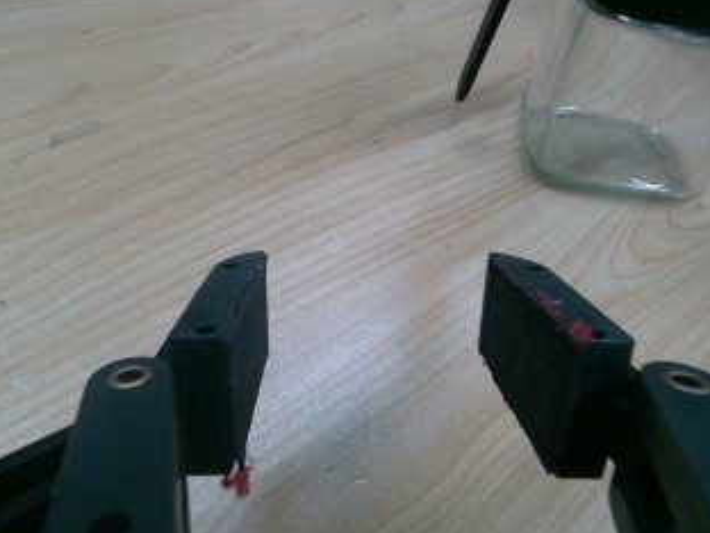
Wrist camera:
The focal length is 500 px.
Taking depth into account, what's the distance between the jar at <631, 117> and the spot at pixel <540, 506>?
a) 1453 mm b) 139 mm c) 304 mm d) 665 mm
b
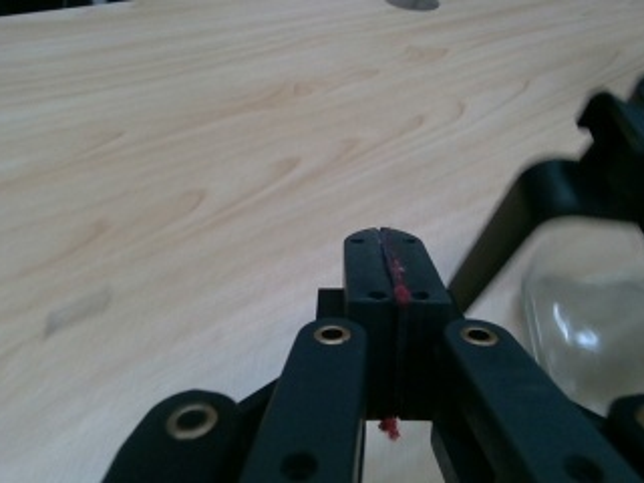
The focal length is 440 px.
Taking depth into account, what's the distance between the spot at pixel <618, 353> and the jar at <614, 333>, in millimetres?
9 mm
